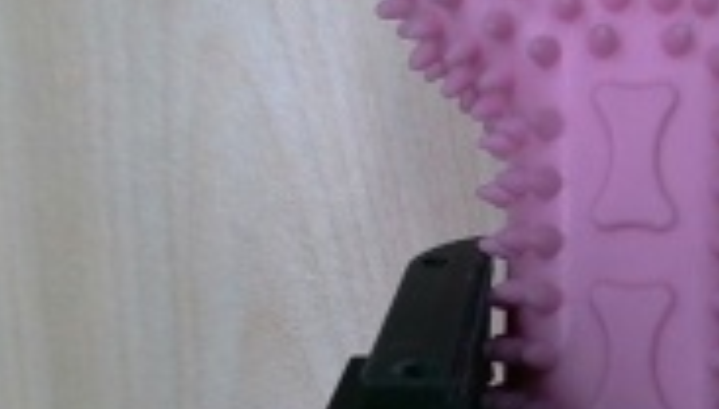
The distance from the camera to the spiky pink bone toy at 630,167 is 72 mm.
distance from the point at 206,383 to the spiky pink bone toy at 630,167 is roughly 86 mm
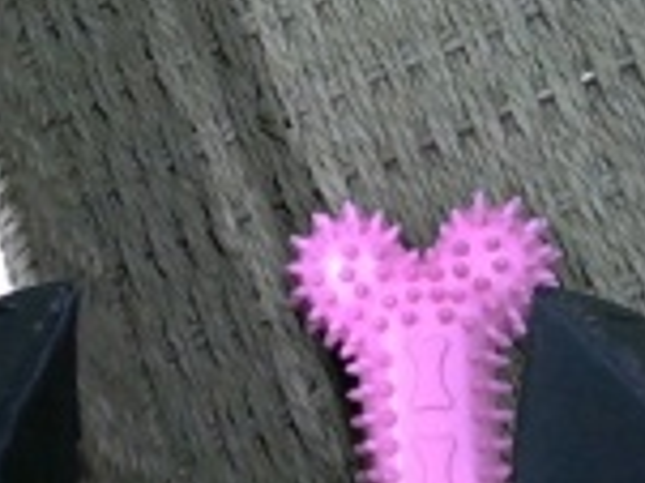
The distance from the camera to the point at 113,49 is 247 mm.
distance from the point at 113,49 to the point at 104,382 is roughly 91 mm
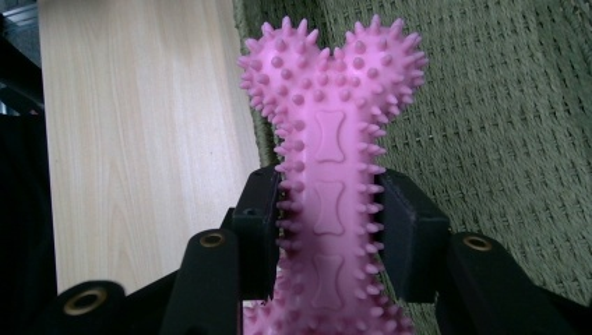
The distance from the camera to the point at 104,260 is 281 mm.
distance from the point at 573,70 to the pink spiky bone-shaped toy at 333,131 is roughly 282 mm
